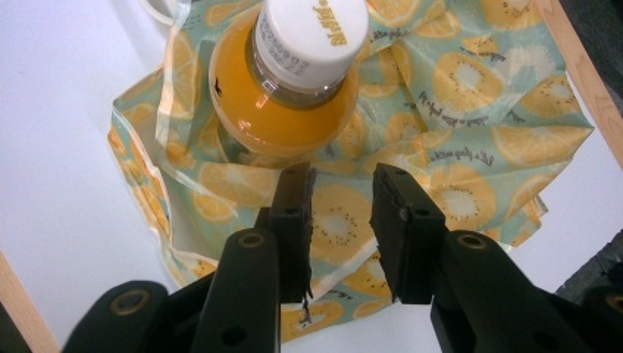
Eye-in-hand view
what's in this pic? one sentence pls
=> A black two-finger gripper is over a crumpled fruit-print bag or wrap on a white surface, with a white-capped bottle of orange liquid at the top.
Next: the bottle at (294, 88) or the point at (525, 36), which is closer to the camera?
=> bottle at (294, 88)
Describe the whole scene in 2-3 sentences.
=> The view looks down at a white surface with wood-coloured edging, with dark grey flooring or fabric visible past it on the right. A crumpled pale green bag or wrap with yellow citrus and kiwi slices lies in the middle, and a bottle of orange liquid with a white cap is on it. Two black gripper fingers come in from the bottom, apart and with nothing held between them.
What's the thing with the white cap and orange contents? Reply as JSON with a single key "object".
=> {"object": "bottle of orange liquid"}
